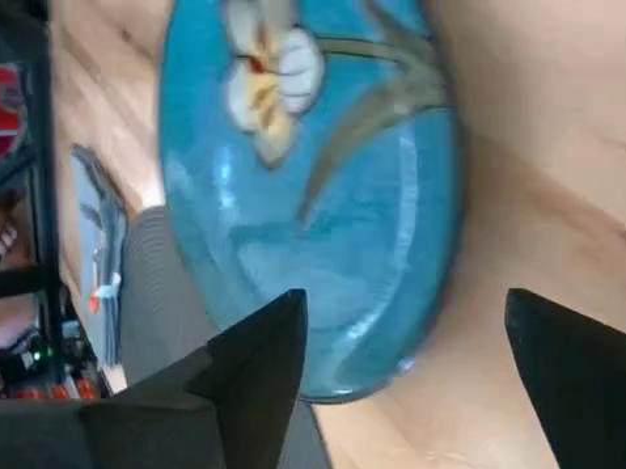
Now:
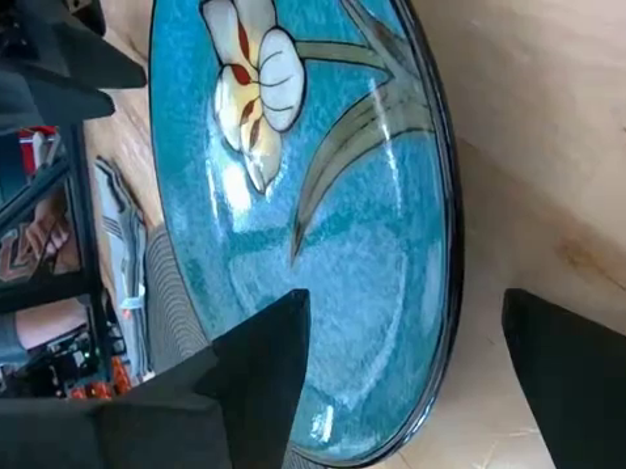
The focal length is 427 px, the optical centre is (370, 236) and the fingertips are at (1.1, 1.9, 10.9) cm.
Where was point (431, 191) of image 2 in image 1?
[439, 161]
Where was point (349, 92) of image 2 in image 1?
[366, 81]
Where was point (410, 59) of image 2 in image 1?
[429, 53]
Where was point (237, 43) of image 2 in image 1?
[254, 38]
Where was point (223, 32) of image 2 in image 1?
[240, 27]
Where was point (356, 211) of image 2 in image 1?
[366, 181]
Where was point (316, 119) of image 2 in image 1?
[332, 104]
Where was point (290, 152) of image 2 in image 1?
[303, 132]
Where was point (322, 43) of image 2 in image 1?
[343, 40]
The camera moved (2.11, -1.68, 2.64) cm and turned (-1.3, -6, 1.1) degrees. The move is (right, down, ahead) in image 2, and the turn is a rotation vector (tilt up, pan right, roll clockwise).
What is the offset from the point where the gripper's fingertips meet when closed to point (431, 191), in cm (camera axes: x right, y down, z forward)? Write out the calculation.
Match in image 1: (439, 161)
Lens distortion: small
With the camera's turn undone = (439, 161) rotated by (1.3, 6, -1.1) degrees = (485, 147)
Parallax in x = 485 - 431 = 54 px
Pixels from centre = 485 - 370 = 115 px
Depth = (focal length * move right - pixels from centre * move ahead) / parallax = (427 * 2.11 - 115 * 2.64) / 54 = (900.97 - 303.6) / 54 = 597.37 / 54 = 11.1 cm
Right of the camera = (x - centre x) * depth / focal length = (431 - 370) * 11.1 / 427 = 1.6 cm
Down from the camera = (y - centre y) * depth / focal length = (191 - 236) * 11.1 / 427 = -1.2 cm
Offset = (right, down, depth) - fingertips = (1.6, -1.2, 11.1) - (1.1, 1.9, 10.9) = (0.5, -3.1, 0.2) cm
Between the fingers? no
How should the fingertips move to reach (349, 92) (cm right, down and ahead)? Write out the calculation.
Match in image 1: (366, 81)
Lens distortion: small
With the camera's turn undone = (366, 81) rotated by (1.3, 6, -1.1) degrees = (408, 69)
Parallax in x = 408 - 349 = 59 px
Pixels from centre = 408 - 370 = 38 px
Depth = (focal length * move right - pixels from centre * move ahead) / parallax = (427 * 2.11 - 38 * 2.64) / 59 = (900.97 - 100.32) / 59 = 800.65 / 59 = 13.6 cm
Right of the camera = (x - centre x) * depth / focal length = (349 - 370) * 13.6 / 427 = -0.7 cm
Down from the camera = (y - centre y) * depth / focal length = (92 - 236) * 13.6 / 427 = -4.6 cm
Offset = (right, down, depth) - fingertips = (-0.7, -4.6, 13.6) - (1.1, 1.9, 10.9) = (-1.8, -6.5, 2.7) cm
Between the fingers? no
